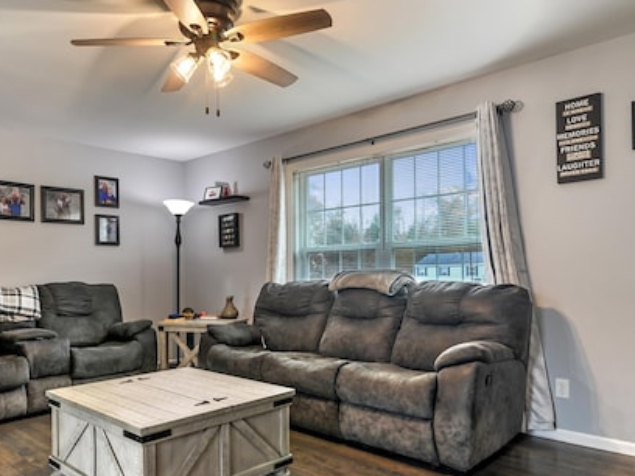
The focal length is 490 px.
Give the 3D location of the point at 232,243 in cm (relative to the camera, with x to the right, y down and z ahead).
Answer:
(-93, 6, 520)

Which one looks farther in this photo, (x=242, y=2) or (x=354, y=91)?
(x=354, y=91)

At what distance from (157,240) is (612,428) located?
14.7 ft

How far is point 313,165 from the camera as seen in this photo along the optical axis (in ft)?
15.2

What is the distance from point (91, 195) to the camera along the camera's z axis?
496 cm

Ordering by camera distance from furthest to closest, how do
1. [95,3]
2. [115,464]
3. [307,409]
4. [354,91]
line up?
[354,91] > [307,409] > [95,3] > [115,464]

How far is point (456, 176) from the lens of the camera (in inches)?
150

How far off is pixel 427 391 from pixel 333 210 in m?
2.19

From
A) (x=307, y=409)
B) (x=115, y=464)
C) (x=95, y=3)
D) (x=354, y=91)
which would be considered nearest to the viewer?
(x=115, y=464)

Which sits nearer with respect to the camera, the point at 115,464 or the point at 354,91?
the point at 115,464

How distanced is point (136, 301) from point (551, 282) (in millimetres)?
4040

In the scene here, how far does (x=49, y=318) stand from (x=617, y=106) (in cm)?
456

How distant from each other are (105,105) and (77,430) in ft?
8.60

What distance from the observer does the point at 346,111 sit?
4.32 meters

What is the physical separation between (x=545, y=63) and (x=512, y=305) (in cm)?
160

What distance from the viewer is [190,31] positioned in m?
2.42

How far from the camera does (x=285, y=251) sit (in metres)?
4.77

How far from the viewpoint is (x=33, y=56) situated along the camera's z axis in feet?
9.53

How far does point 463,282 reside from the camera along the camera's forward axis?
11.4ft

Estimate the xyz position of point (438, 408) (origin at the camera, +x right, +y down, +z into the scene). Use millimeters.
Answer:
(625, 907, 2663)

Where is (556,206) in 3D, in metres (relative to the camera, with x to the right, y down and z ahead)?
(1.51, -0.19, 3.41)

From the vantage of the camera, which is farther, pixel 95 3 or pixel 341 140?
pixel 341 140

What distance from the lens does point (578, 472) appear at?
2.75 meters
